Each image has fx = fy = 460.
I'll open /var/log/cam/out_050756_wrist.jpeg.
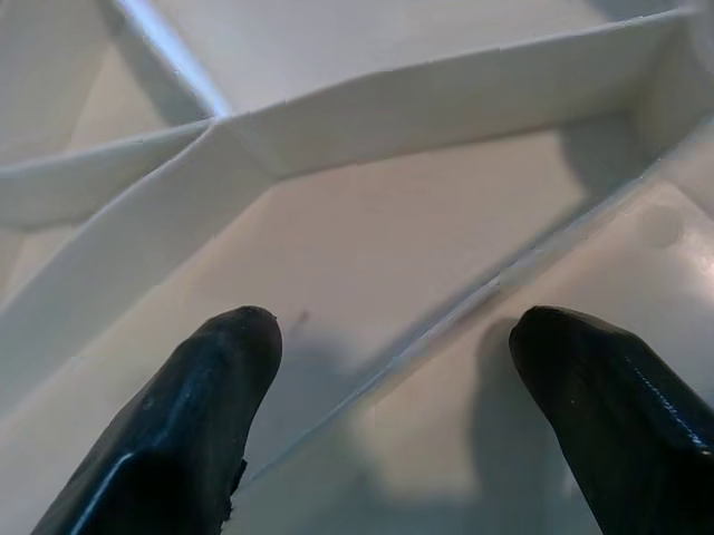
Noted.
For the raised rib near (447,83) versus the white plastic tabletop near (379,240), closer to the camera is the raised rib.
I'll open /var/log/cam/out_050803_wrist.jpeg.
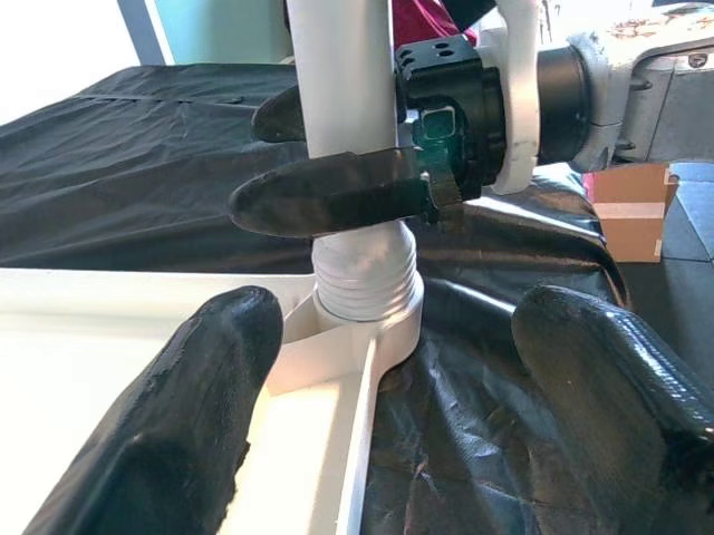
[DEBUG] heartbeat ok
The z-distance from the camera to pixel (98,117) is 56.7 centimetres.
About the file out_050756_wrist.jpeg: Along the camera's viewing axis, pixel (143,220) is 13.0 centimetres out.
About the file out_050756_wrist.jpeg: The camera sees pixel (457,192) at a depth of 12.1 centimetres.
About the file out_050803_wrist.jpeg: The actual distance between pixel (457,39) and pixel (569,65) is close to 4.2 centimetres.
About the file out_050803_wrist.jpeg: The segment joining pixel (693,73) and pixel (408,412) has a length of 16.8 centimetres.
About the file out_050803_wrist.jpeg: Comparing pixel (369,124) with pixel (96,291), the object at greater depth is pixel (96,291).
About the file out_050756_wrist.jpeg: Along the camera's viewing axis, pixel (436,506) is 10.2 centimetres out.
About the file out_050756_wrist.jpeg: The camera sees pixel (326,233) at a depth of 13.4 centimetres.
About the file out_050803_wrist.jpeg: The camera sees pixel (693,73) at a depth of 15.2 centimetres.
